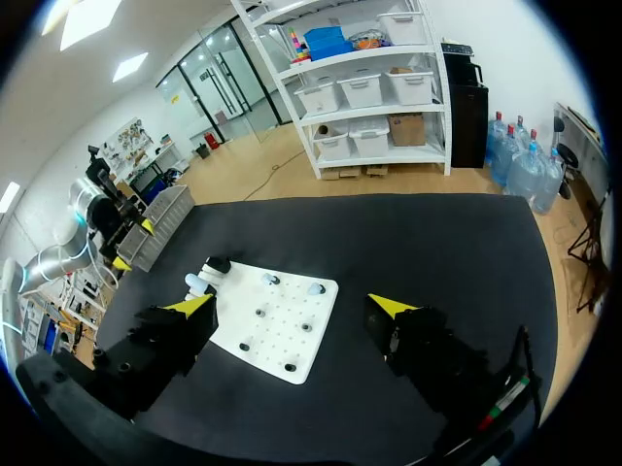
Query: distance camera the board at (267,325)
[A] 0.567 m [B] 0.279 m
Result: B
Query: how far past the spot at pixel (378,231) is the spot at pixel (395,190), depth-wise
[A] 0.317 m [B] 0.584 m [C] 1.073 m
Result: C
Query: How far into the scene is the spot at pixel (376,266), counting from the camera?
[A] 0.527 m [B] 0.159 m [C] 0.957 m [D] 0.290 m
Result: D
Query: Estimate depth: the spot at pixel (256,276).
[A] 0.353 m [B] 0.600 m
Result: A
